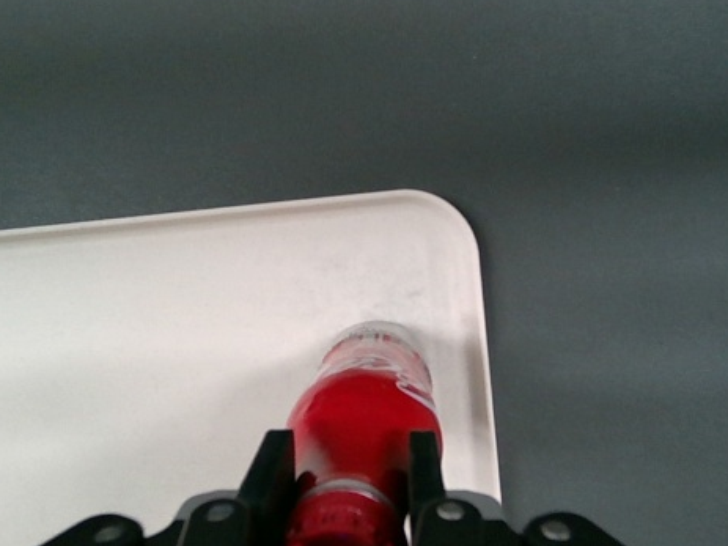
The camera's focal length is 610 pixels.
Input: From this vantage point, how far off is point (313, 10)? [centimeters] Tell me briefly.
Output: Depth: 29.4 centimeters.
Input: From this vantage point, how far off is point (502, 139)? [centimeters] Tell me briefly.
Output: Depth: 29.3 centimeters.
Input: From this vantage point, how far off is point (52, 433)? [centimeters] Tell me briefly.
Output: Depth: 30.2 centimeters.
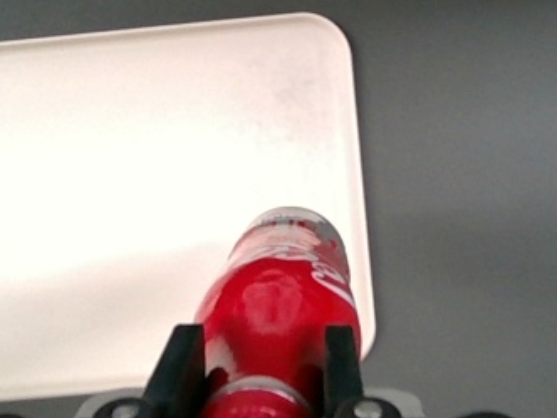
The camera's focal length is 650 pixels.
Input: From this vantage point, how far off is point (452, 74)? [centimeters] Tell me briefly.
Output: Depth: 46.6 centimeters.
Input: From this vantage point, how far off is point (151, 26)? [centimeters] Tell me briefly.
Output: Depth: 46.5 centimeters.
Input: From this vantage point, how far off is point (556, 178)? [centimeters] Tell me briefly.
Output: Depth: 47.5 centimeters.
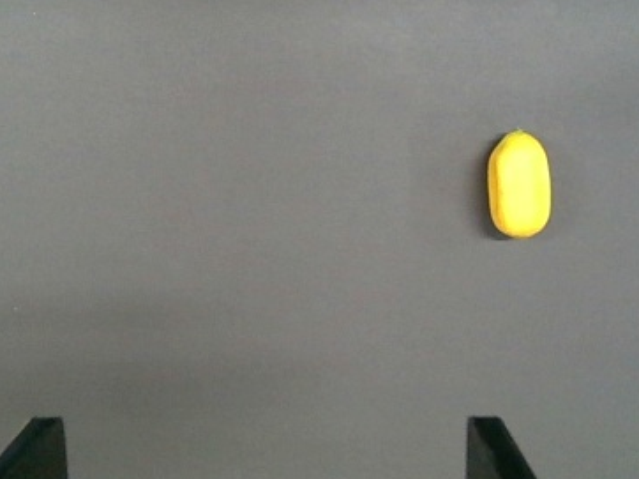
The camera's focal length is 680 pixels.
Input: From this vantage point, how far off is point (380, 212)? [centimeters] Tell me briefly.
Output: Depth: 58.5 centimeters.
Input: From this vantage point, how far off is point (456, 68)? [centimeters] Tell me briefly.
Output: Depth: 56.4 centimeters.
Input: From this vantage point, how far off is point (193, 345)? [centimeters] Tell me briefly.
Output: Depth: 60.1 centimeters.
